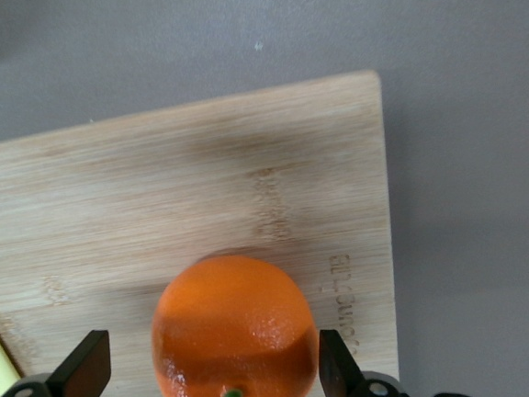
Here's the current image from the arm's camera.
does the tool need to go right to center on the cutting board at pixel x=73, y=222 No
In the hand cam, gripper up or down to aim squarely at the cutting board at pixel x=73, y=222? Up
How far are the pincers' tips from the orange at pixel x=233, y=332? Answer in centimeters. 3.4 cm
